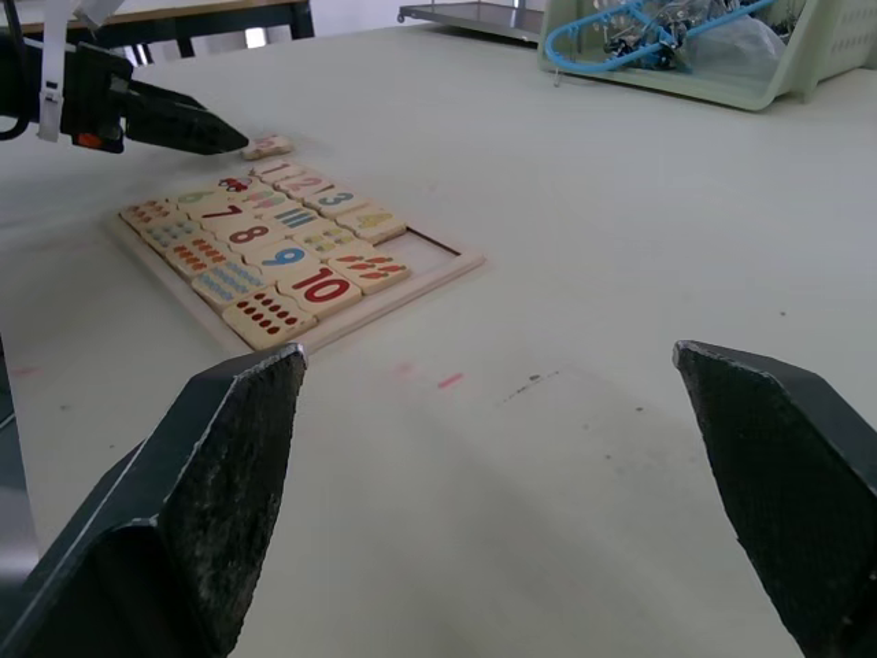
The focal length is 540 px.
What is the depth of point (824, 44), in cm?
42.0
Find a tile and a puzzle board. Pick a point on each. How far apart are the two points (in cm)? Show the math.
Tile: at (266, 318), depth ≈ 22.9 cm
Puzzle board: at (276, 254), depth ≈ 27.3 cm
Gap in the image plane ≈ 3.5 cm
Depth gap = 27.3 − 22.9 = 4.4 cm
Straight-line distance = √(gap in the image plane² + depth gap²) = √(3.5² + 4.4²) = 5.6 cm
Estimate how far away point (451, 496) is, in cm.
16.1
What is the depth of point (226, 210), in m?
0.32
